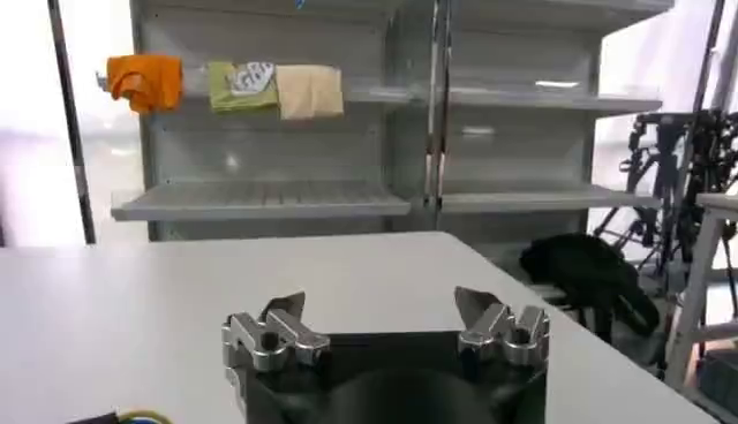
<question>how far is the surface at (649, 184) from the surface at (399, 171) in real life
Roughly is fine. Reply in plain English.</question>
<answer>They're about 120 cm apart.</answer>
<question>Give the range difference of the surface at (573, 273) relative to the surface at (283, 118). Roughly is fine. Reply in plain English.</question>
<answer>The gap is 21 cm.</answer>
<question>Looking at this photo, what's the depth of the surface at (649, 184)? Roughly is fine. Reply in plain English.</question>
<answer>It's about 174 cm away.</answer>
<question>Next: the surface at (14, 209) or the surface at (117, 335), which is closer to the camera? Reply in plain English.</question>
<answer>The surface at (117, 335) is in front.</answer>
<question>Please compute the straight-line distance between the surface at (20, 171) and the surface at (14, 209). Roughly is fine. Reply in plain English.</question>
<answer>roughly 17 cm</answer>
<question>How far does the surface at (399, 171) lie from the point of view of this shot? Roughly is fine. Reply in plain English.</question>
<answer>148 cm or so.</answer>
